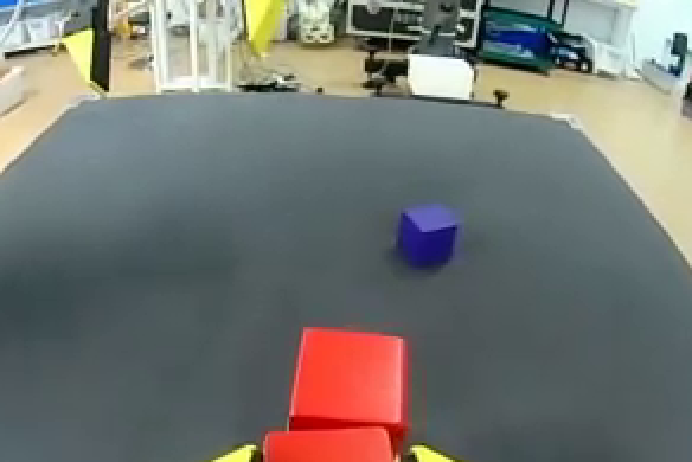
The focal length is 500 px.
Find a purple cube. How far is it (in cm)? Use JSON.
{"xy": [427, 228], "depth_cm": 34.2}
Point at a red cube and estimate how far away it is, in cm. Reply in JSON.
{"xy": [349, 373], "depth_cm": 12.9}
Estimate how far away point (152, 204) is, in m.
0.40
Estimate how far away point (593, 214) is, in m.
0.43
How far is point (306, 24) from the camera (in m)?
3.43
